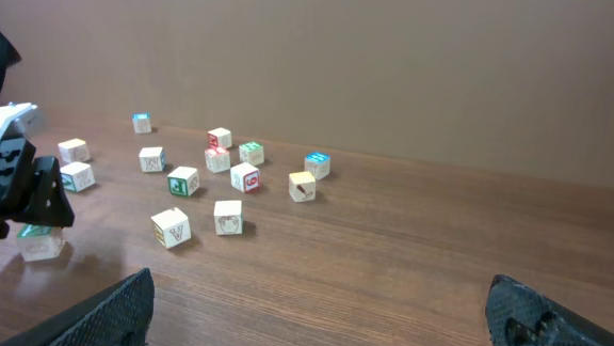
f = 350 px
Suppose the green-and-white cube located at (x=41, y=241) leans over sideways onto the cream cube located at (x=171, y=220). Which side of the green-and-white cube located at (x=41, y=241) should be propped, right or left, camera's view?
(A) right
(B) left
A
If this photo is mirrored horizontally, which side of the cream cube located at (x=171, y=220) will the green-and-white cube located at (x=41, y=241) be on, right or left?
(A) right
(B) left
A
